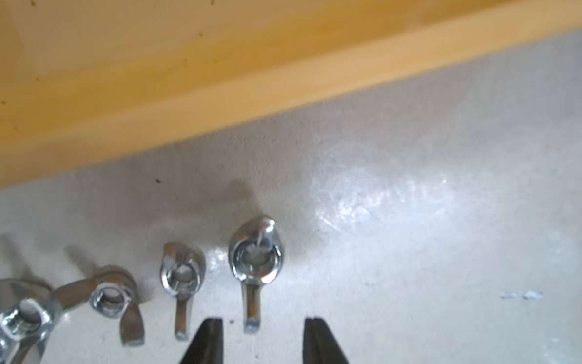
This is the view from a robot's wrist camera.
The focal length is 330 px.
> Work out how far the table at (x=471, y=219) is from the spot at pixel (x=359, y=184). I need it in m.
0.04 metres
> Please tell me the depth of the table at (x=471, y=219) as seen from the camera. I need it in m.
0.12 metres
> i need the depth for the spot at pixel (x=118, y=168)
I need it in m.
0.11 metres
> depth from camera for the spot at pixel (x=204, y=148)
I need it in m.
0.11 metres
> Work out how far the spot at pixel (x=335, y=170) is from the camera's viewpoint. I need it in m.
0.11 metres
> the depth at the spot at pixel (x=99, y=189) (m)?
0.11 metres
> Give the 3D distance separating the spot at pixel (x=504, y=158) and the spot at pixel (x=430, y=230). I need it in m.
0.03 metres
